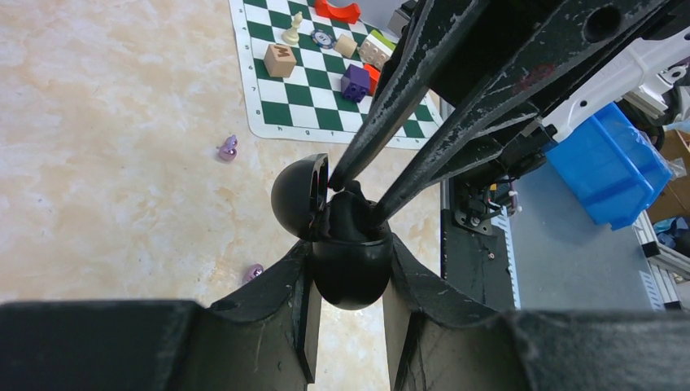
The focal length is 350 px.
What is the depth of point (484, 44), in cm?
13.2
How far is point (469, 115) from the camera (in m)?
0.101
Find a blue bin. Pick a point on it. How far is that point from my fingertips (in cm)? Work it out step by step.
Where the fingertips would meet: at (350, 241), depth ≈ 14.9 cm
Blue bin: at (609, 164), depth ≈ 62.5 cm
Forward = object depth - fingertip depth = 62.5 - 14.9 = 47.6 cm
Right of the fingertips ≈ 46.5 cm
Down from the fingertips ≈ -7.4 cm
Straight-line distance = sqrt(forward^2 + right^2 + down^2) = sqrt(47.6^2 + 46.5^2 + (-7.4)^2) = 67.0 cm
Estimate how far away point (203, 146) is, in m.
0.378
